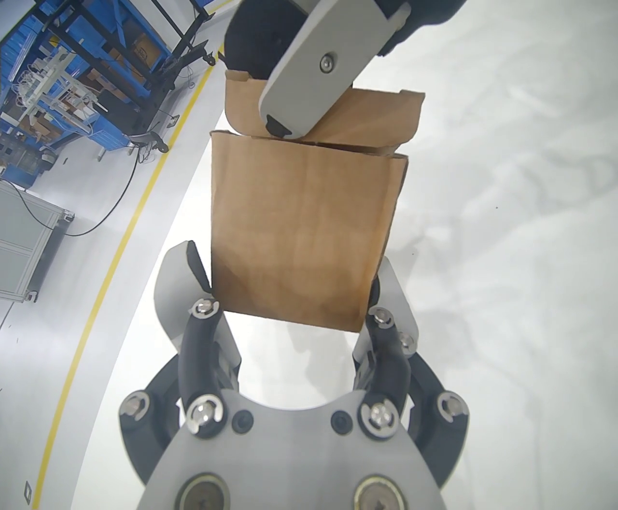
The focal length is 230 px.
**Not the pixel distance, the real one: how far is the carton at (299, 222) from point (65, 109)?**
3.9 m.

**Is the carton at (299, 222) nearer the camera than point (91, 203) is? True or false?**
True.

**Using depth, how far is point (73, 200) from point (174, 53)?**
2.0 m.

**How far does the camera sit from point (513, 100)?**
0.2 m.

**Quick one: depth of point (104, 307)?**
1.5 m.

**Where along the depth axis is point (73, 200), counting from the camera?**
2.5 m.

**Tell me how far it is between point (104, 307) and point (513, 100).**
2.0 m.

